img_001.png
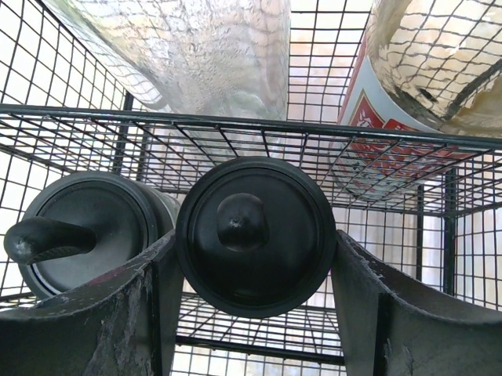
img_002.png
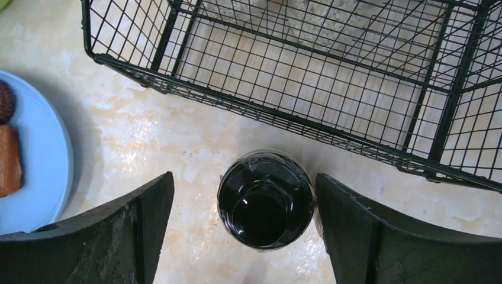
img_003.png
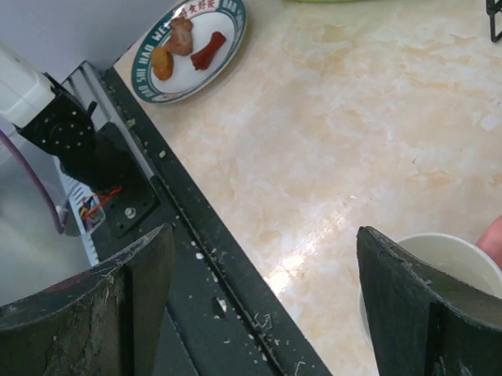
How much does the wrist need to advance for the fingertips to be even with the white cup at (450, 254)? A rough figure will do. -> 4 cm
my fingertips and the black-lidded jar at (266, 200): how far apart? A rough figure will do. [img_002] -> 4 cm
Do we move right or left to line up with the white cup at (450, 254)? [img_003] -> right
